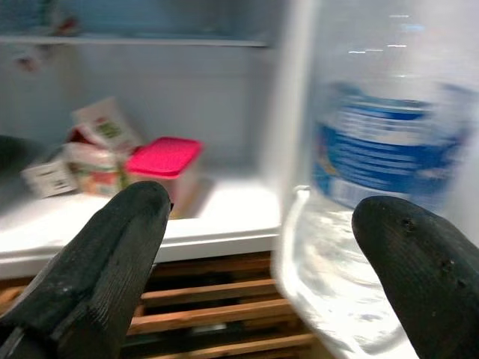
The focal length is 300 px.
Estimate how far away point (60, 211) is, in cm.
34.9
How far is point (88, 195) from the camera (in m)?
0.378
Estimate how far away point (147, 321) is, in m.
0.282
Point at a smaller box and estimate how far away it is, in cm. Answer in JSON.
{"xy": [168, 161], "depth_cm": 33.5}
